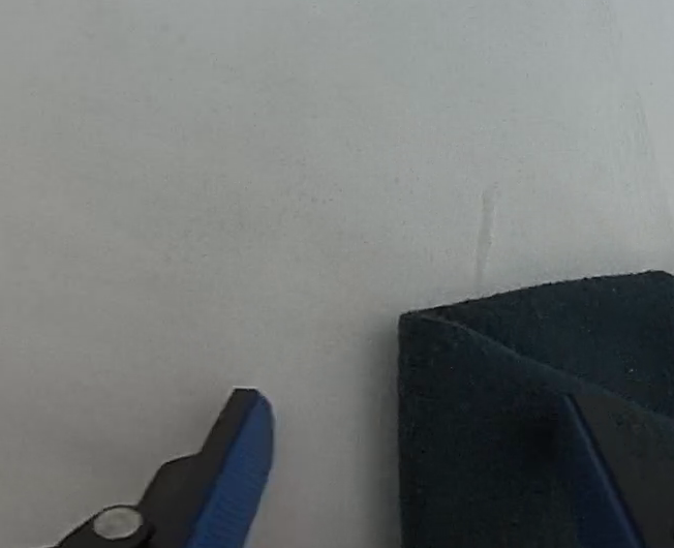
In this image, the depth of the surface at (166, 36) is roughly 18.2 cm.
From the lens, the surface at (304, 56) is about 19.0 cm away.
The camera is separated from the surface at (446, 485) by 12.5 cm.
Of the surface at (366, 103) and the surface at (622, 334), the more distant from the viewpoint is the surface at (366, 103).
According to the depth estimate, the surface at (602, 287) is 15.6 cm from the camera.
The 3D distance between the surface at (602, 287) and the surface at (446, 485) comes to 6.9 cm.
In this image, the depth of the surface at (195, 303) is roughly 14.4 cm.
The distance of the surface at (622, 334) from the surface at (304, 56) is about 12.5 cm.
